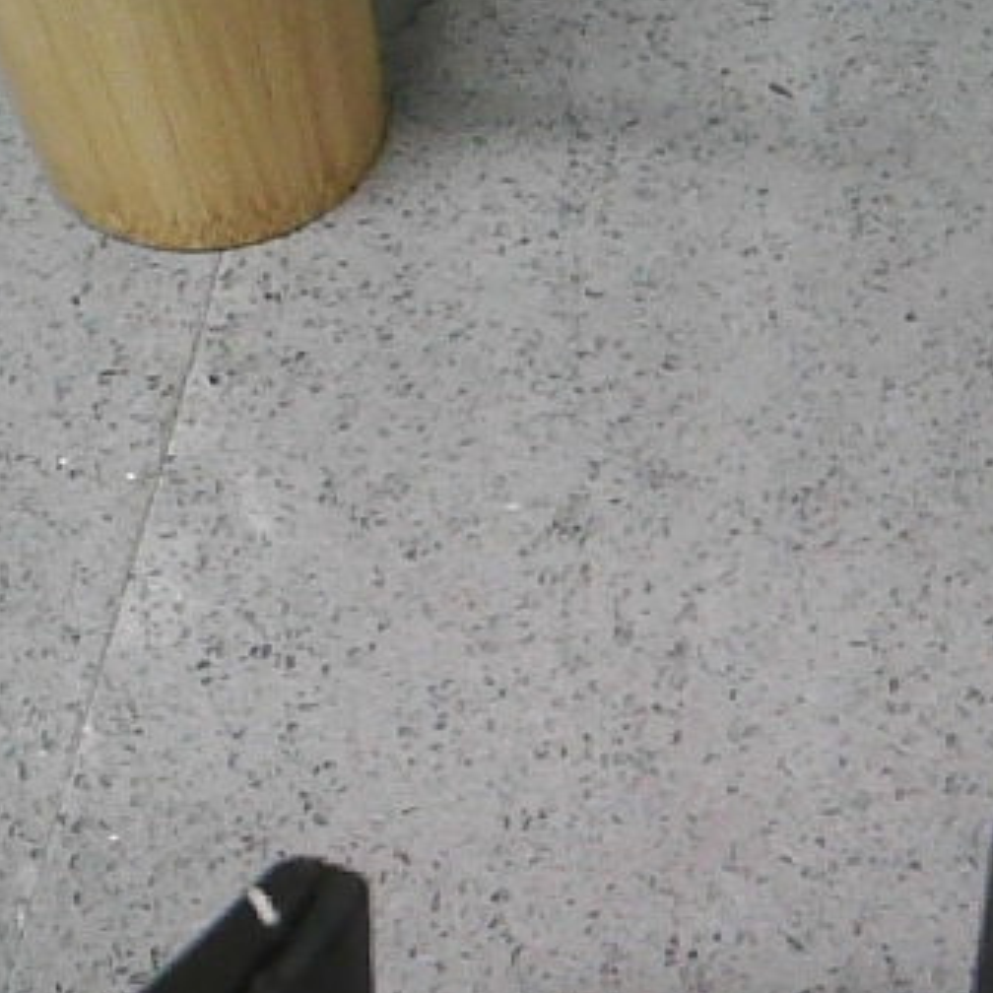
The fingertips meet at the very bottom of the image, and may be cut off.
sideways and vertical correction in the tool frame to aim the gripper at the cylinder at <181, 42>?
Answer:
9.2 centimeters left, then 6.4 centimeters up
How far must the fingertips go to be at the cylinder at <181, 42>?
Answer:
approx. 22.6 centimeters
